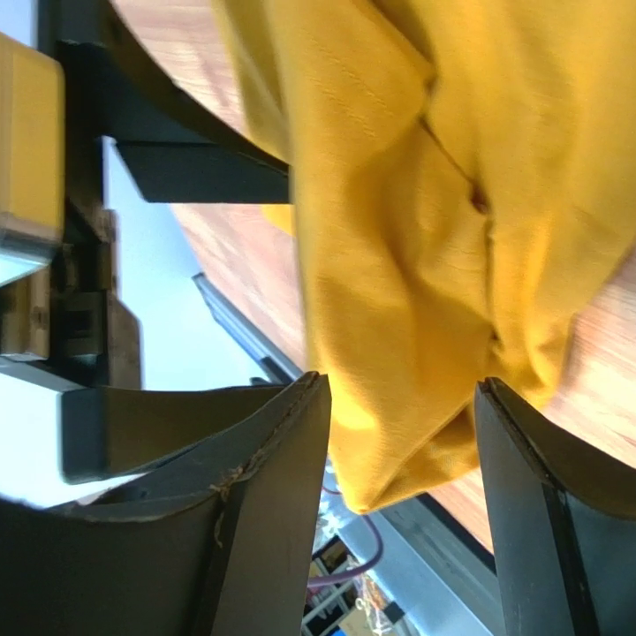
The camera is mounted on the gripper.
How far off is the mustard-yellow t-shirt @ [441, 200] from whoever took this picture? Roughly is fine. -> approx. 16 cm
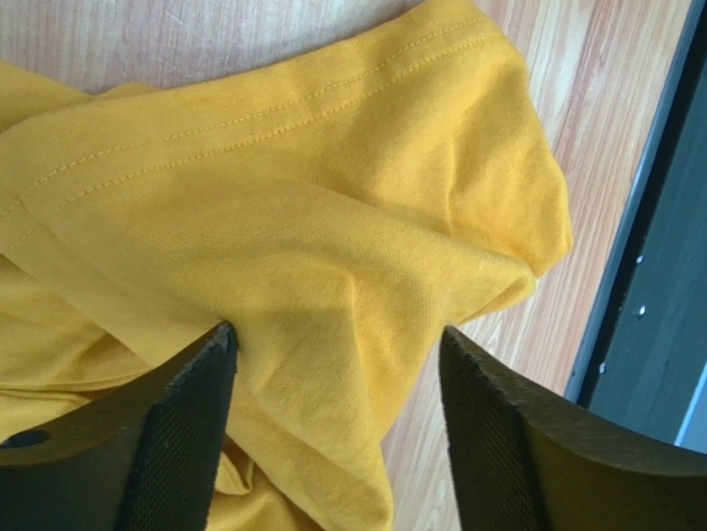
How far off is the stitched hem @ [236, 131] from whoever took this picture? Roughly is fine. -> approx. 18 cm
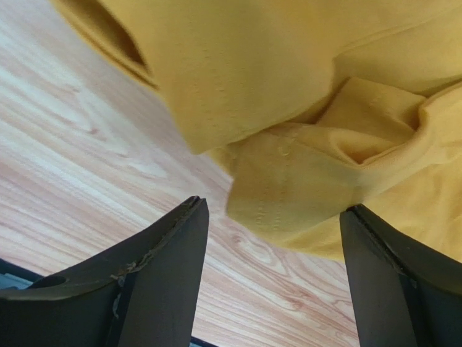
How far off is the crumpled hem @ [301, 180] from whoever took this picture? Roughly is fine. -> approx. 14 cm
